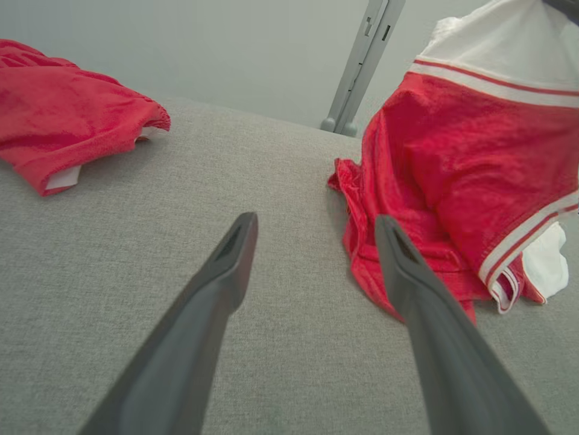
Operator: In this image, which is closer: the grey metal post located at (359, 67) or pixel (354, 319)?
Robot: Pixel (354, 319)
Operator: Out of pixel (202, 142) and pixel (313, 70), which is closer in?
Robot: Pixel (202, 142)
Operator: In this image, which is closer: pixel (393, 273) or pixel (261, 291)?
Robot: Pixel (393, 273)
